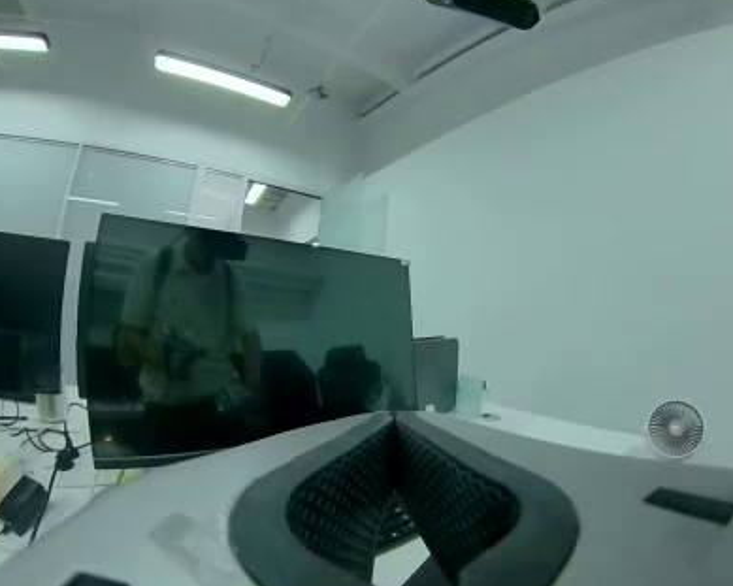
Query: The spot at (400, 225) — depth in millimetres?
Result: Approx. 2409 millimeters.
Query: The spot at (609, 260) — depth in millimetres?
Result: Approx. 1093 millimeters.
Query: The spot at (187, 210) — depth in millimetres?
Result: Approx. 2346 millimeters.
